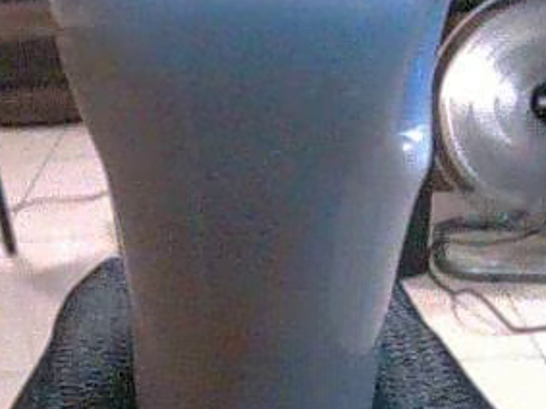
Find the distance between the spot at 529,342 and the camera. 124.8 centimeters.
The spot at 465,382 — depth? 6.9 centimeters.
The spot at 496,328 is less than 60 centimeters from camera, true? Reply YES or NO. NO.
Taking depth into account, what's the distance between the spot at 97,280 and the spot at 81,373? 1.3 centimeters.
depth from camera for the spot at 81,373 6.1 centimeters.
What's the camera's distance to the spot at 425,22? 6.1 centimeters.
How far into the scene is the spot at 81,298, counting from the camera? 7.0 centimeters.
